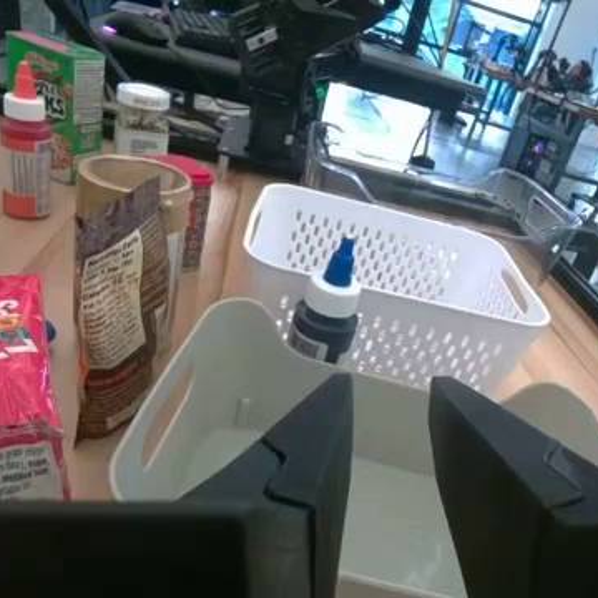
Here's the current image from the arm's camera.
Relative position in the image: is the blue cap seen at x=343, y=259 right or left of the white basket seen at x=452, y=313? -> left
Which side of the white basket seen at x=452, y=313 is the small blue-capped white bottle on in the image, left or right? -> left
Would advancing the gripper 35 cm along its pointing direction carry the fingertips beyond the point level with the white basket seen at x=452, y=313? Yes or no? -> yes
